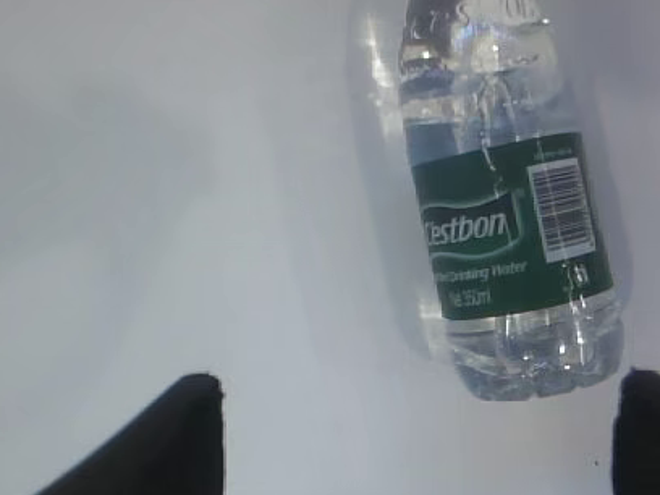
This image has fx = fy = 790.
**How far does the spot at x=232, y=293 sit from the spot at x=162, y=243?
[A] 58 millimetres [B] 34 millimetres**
[B]

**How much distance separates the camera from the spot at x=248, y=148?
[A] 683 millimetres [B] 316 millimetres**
[B]

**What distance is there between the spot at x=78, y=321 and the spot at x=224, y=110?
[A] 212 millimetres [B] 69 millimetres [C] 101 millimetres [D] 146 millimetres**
[C]

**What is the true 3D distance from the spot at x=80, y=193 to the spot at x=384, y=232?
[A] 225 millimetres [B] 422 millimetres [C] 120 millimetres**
[C]

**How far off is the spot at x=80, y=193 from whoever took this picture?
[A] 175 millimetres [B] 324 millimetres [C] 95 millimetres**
[B]

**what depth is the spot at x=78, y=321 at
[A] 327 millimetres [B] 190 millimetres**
[A]

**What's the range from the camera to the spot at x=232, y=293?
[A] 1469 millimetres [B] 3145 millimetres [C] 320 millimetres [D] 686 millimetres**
[C]

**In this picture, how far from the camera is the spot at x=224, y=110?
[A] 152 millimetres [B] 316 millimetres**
[B]

